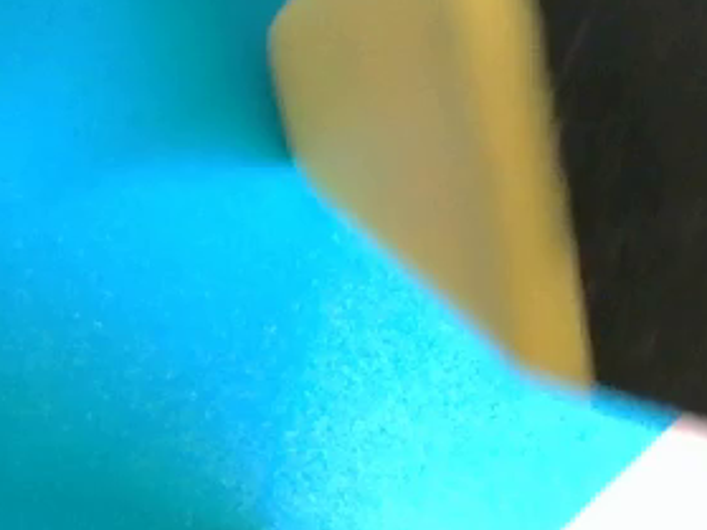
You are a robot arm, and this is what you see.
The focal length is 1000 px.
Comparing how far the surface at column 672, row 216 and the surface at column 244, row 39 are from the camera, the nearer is the surface at column 672, row 216.
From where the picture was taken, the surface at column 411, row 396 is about 4.1 in away.
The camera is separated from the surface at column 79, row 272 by 3.2 in.
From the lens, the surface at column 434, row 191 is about 2.7 in away.
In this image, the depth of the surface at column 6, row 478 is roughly 3.0 in.
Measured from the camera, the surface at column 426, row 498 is 4.1 in away.
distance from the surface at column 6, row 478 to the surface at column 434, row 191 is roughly 1.6 in
